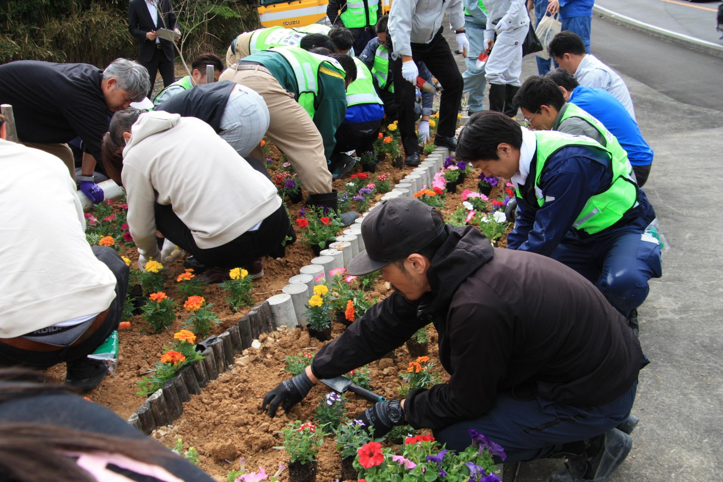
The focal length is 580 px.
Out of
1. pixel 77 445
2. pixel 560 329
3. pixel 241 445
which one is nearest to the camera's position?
pixel 77 445

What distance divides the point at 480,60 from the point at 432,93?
0.97 meters

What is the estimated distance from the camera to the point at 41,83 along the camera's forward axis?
3.88 metres

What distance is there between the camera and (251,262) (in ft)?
12.1

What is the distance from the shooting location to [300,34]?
564 centimetres

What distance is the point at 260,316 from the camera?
3.22m

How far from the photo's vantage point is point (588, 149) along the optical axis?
3.04 m

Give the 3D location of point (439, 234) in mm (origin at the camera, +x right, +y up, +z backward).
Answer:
(279, 22, -2049)

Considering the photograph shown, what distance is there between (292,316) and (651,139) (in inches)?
223

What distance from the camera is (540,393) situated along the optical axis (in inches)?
87.6

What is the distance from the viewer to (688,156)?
6.31 m

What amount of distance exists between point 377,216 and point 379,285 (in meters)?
1.83

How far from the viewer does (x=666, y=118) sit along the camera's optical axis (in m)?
7.91

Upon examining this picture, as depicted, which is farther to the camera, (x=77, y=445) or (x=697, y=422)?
(x=697, y=422)

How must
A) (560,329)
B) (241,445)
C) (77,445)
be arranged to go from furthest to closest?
(241,445) → (560,329) → (77,445)

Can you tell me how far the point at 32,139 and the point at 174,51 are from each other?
514 cm

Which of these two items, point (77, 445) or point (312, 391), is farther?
point (312, 391)

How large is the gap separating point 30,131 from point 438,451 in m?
3.60

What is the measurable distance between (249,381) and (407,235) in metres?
1.39

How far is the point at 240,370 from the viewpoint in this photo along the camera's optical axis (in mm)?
3006

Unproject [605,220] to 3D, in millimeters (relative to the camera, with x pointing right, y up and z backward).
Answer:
(1381, 115, -3258)

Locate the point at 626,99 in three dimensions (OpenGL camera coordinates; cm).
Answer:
(228, 122, -496)

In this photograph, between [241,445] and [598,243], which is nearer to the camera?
[241,445]
